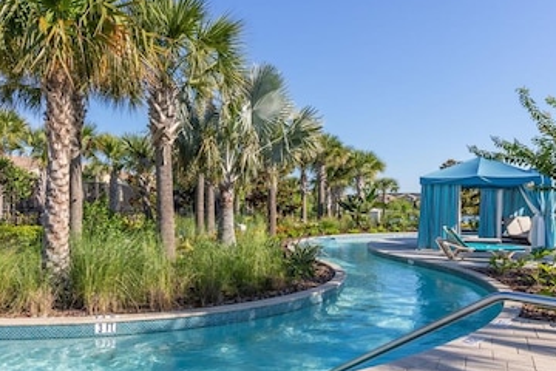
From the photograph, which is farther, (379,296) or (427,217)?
(427,217)

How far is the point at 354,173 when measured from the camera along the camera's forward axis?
110 ft

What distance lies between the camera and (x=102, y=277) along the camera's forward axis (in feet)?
21.9

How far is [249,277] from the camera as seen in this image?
27.0ft

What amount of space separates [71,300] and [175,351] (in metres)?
2.05

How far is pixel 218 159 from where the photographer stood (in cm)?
1362

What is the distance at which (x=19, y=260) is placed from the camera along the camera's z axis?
6.82m

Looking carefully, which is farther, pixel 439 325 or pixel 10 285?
pixel 10 285

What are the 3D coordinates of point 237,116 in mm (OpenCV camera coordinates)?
(-1210, -1904, 13574)

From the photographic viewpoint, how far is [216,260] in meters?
8.10

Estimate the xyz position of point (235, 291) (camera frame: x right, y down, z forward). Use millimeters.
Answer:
(-733, 1807, 7788)

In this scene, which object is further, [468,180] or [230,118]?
[468,180]

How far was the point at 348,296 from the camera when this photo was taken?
32.2ft

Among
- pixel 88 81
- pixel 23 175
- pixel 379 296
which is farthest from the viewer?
pixel 23 175

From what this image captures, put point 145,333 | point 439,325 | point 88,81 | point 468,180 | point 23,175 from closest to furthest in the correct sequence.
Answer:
point 439,325 < point 145,333 < point 88,81 < point 468,180 < point 23,175

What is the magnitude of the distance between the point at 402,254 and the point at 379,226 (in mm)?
13244

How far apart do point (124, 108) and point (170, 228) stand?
10.1 feet

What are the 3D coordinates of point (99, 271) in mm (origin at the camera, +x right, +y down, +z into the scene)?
(-2681, 1286, 6703)

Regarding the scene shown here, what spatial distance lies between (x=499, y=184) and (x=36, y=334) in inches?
555

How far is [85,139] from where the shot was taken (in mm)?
17542

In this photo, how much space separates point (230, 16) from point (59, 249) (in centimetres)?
551

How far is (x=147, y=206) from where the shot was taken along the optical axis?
1876 centimetres

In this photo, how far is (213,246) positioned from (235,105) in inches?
216
